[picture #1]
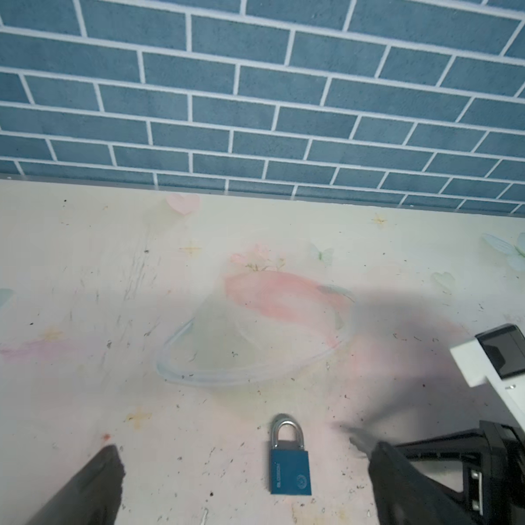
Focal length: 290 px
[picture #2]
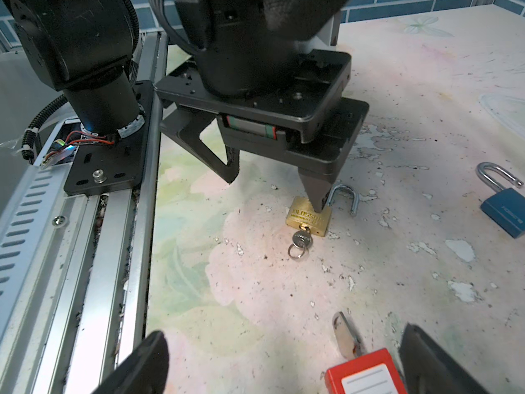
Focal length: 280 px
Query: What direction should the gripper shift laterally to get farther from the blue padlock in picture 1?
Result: left
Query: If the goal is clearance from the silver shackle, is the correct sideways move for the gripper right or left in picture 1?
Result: left
